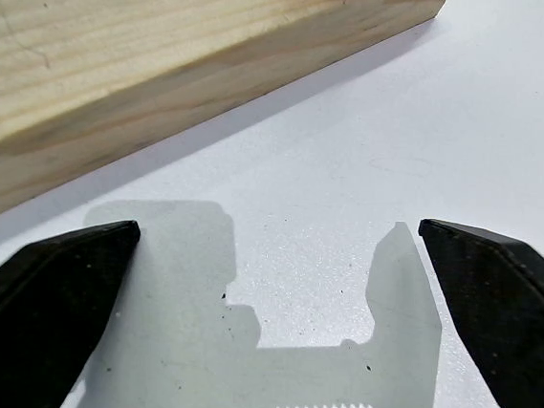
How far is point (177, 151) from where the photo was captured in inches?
4.55

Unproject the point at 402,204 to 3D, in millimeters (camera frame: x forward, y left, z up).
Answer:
(116, -52, 0)

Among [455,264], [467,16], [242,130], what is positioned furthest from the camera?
[467,16]

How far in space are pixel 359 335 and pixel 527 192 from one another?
0.319 feet

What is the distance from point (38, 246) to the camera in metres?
0.065

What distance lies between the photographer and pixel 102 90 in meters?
0.084

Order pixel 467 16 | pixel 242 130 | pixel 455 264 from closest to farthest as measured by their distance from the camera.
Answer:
pixel 455 264, pixel 242 130, pixel 467 16

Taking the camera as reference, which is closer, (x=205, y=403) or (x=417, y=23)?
(x=205, y=403)

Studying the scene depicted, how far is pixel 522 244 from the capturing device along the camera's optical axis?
67mm

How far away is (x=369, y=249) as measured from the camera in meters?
0.107

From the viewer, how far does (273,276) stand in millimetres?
100

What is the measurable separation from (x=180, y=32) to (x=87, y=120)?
0.040 m

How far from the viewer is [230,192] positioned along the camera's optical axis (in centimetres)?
11.1

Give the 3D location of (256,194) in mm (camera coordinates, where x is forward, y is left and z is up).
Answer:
(112, 6, 4)

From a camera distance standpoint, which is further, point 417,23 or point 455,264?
point 417,23

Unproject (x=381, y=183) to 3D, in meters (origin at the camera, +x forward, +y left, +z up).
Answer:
(0.119, -0.045, 0.008)

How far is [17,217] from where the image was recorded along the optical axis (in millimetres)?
99

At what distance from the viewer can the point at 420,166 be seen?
124 mm

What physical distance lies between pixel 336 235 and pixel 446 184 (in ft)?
0.175

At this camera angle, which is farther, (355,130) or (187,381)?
(355,130)

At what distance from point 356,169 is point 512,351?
77mm

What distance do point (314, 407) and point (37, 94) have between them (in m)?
0.120
